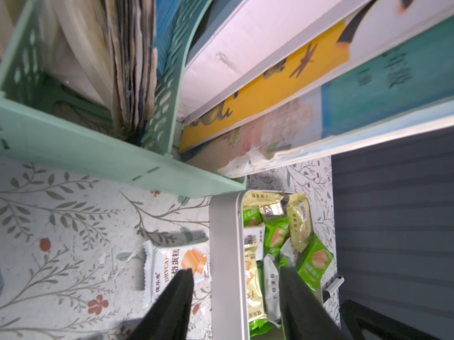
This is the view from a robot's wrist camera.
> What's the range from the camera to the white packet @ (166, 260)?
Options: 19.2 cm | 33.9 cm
19.2 cm
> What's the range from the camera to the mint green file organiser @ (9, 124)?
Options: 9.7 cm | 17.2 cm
9.7 cm
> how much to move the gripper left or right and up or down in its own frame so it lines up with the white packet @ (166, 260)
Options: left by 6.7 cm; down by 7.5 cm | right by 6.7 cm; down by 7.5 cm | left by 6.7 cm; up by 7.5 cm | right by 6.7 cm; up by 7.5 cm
left by 6.7 cm; down by 7.5 cm
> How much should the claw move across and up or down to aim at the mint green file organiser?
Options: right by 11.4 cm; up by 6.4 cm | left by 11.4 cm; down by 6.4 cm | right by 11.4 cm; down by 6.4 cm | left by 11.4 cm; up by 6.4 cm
left by 11.4 cm; up by 6.4 cm
